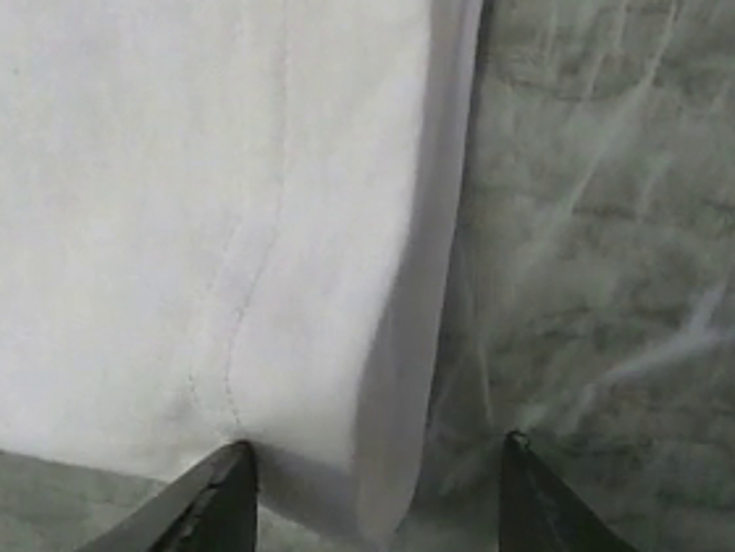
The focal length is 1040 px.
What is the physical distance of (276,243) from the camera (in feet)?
0.463

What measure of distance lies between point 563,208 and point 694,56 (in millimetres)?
24

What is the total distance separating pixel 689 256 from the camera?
0.130m

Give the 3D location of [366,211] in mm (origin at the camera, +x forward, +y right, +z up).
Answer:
(134, 0, 8)

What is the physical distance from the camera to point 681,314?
0.436 feet

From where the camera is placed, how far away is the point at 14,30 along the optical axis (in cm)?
14.5

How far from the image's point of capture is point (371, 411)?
142 millimetres

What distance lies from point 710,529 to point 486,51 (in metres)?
0.073

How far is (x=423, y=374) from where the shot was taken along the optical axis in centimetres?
14.4

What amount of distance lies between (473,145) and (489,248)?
0.046ft

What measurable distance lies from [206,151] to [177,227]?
0.012 metres

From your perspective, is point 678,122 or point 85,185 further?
point 85,185

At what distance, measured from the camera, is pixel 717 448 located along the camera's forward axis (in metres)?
0.138

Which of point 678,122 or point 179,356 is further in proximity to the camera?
point 179,356

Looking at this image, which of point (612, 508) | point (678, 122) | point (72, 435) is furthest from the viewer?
point (72, 435)

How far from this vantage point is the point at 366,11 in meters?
0.126

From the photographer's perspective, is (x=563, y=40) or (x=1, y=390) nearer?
(x=563, y=40)

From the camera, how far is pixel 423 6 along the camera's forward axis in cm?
12.3

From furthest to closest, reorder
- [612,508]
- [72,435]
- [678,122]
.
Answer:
1. [72,435]
2. [612,508]
3. [678,122]

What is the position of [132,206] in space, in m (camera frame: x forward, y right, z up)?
(0.148, -0.033, 0.010)

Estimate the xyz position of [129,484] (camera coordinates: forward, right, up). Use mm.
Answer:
(172, -40, -35)

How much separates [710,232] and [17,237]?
0.326ft
